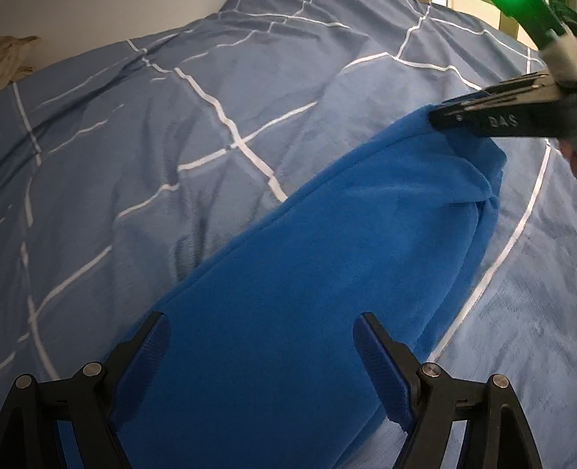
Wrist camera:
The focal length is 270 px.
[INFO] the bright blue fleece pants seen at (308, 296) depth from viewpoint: 17.3 centimetres.
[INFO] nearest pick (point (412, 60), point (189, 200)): Point (189, 200).
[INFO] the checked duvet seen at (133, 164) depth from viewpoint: 26.6 centimetres.
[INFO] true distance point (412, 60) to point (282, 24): 29.1 centimetres.
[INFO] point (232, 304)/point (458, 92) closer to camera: Point (232, 304).
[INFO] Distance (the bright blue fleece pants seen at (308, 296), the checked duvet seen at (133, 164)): 24.5 centimetres.
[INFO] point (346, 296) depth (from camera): 17.1 centimetres.
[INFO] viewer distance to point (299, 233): 19.8 centimetres.
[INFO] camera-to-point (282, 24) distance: 45.7 centimetres.
